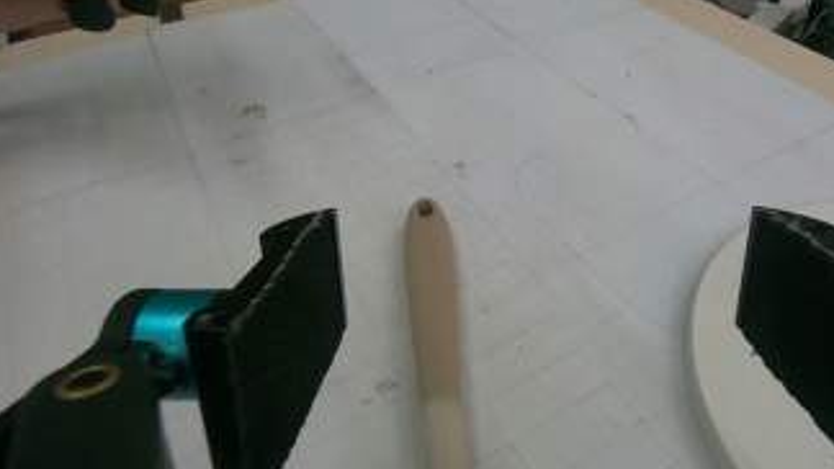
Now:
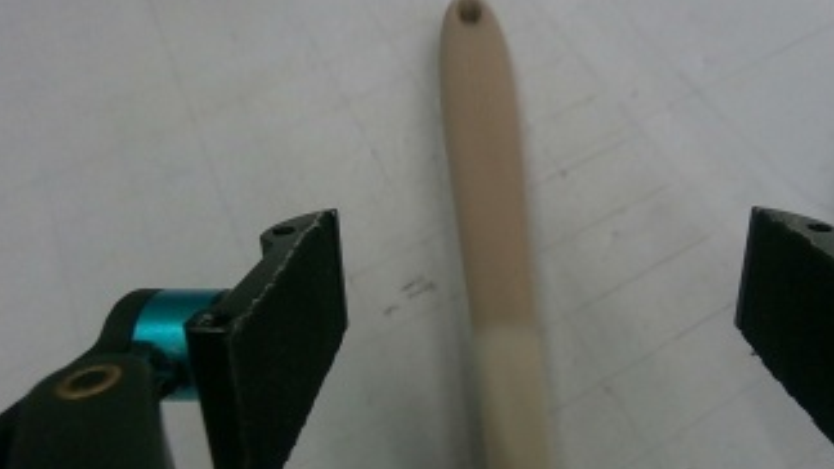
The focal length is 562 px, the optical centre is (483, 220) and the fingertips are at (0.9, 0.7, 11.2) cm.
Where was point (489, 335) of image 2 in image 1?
[431, 403]
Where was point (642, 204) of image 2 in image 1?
[538, 328]
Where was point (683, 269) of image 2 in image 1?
[564, 368]
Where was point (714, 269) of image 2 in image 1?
[585, 367]
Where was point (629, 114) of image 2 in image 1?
[531, 271]
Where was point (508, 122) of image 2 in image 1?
[448, 276]
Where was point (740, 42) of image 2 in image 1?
[606, 222]
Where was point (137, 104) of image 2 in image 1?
[197, 273]
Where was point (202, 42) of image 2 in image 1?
[244, 232]
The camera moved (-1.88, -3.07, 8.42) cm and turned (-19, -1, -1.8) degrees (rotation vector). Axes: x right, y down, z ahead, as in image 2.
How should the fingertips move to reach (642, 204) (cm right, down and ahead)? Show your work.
Match in image 1: (538, 328)
Lens distortion: small
Without the rotation = (538, 328) rotated by (19, 1, 1.8) degrees = (547, 142)
Parallax in x = 547 - 642 = -95 px
Pixels from centre = 547 - 483 = 64 px
Depth = (focal length * move right - pixels from centre * move ahead) / parallax = (562 * (-1.88) - 64 * 8.42) / (-95) = (-1056.56 - 538.88) / (-95) = -1595.44 / (-95) = 16.8 cm
Right of the camera = (x - centre x) * depth / focal length = (642 - 483) * 16.8 / 562 = 4.8 cm
Down from the camera = (y - centre y) * depth / focal length = (204 - 220) * 16.8 / 562 = -0.5 cm
From the fingertips = (right, down, depth) - fingertips = (4.8, -0.5, 16.8) - (0.9, 0.7, 11.2) = (3.9, -1.2, 5.6) cm
Would the fingertips close on that exact spot? no
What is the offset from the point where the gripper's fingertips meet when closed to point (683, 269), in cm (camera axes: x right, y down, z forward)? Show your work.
Match in image 1: (564, 368)
Lens distortion: small
Without the rotation = (564, 368) rotated by (19, 1, 1.8) degrees = (570, 181)
Parallax in x = 570 - 683 = -113 px
Pixels from centre = 570 - 483 = 87 px
Depth = (focal length * move right - pixels from centre * move ahead) / parallax = (562 * (-1.88) - 87 * 8.42) / (-113) = (-1056.56 - 732.54) / (-113) = -1789.1 / (-113) = 15.8 cm
Right of the camera = (x - centre x) * depth / focal length = (683 - 483) * 15.8 / 562 = 5.6 cm
Down from the camera = (y - centre y) * depth / focal length = (269 - 220) * 15.8 / 562 = 1.4 cm
From the fingertips = (right, down, depth) - fingertips = (5.6, 1.4, 15.8) - (0.9, 0.7, 11.2) = (4.7, 0.7, 4.6) cm
Would the fingertips close on that exact spot? no
